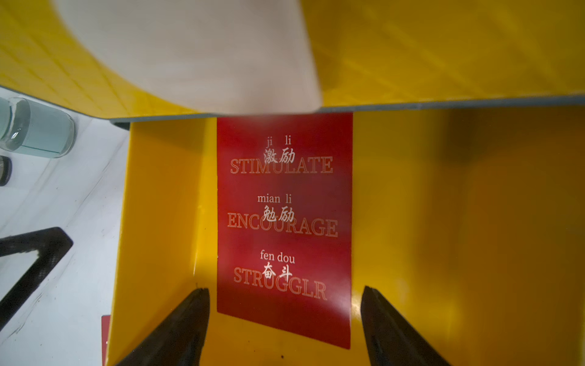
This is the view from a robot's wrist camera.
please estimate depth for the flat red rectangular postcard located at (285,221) about 13.9 cm
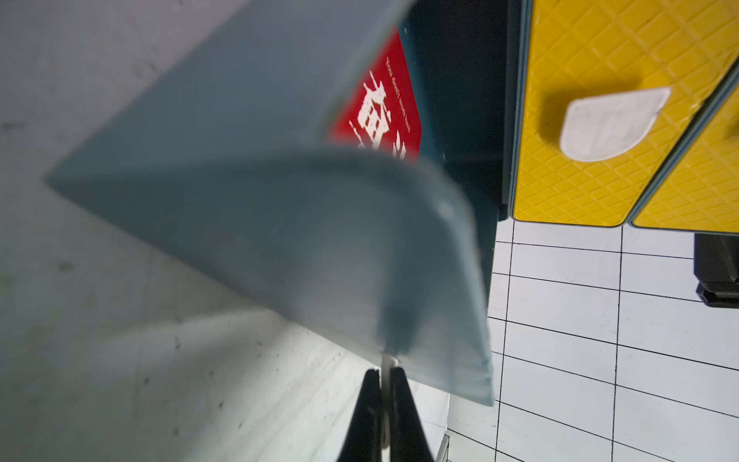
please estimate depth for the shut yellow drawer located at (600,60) about 10.5 cm
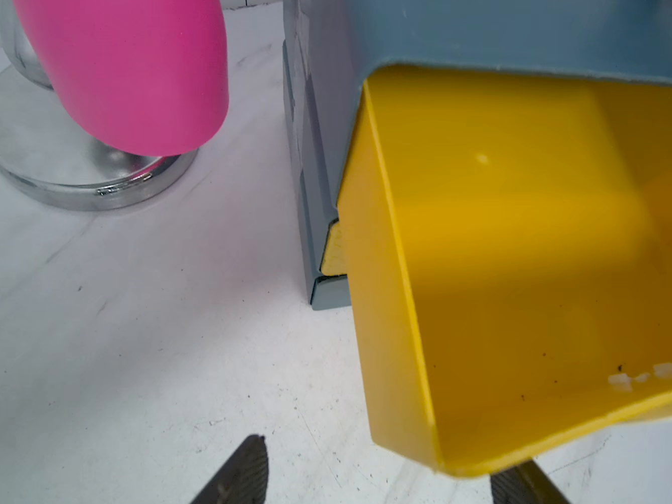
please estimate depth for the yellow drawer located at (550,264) about 16.1 cm
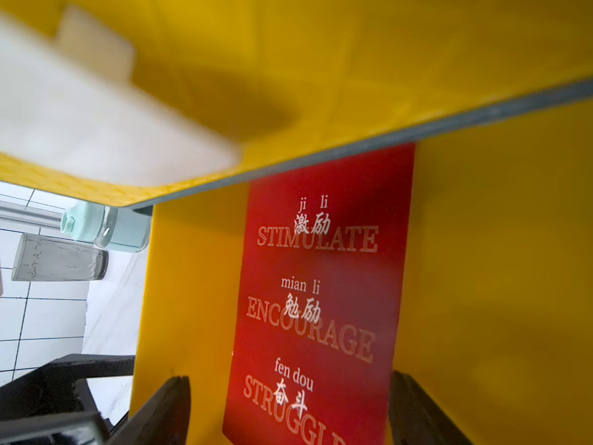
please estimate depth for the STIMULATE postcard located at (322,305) about 12.8 cm
